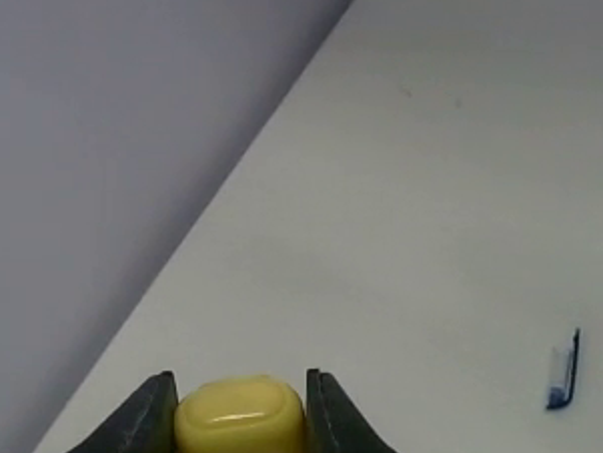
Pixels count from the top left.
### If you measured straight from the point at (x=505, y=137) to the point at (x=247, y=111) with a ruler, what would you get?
265 millimeters

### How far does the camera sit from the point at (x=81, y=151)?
632 millimeters

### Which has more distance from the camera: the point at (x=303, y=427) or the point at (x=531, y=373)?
the point at (x=531, y=373)

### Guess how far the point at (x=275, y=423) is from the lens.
135 millimeters

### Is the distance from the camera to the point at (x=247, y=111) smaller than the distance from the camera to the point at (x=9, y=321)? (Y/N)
N

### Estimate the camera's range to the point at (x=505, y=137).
555 millimeters

